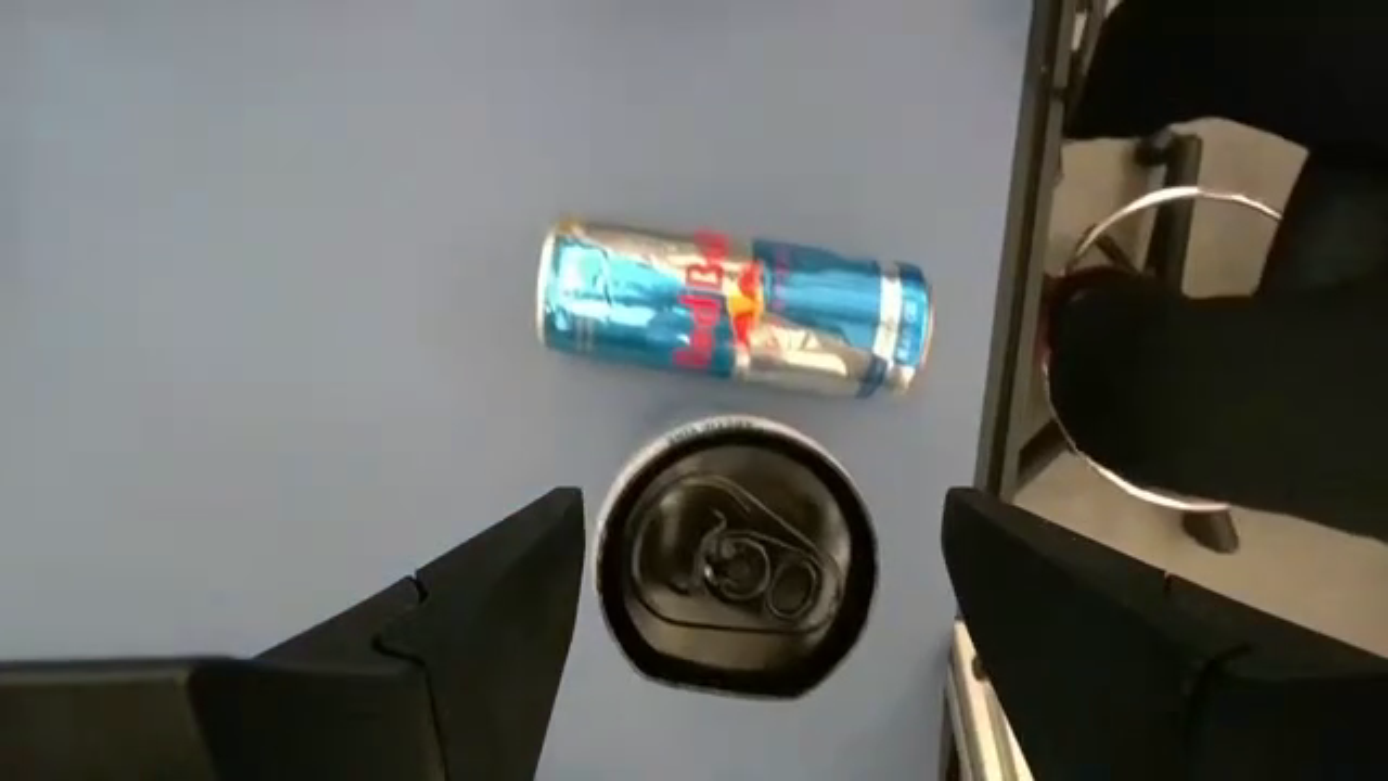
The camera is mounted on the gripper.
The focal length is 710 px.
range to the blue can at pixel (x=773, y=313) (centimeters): 24.3
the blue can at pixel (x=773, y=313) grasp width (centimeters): 4.8
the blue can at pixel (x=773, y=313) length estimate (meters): 0.138
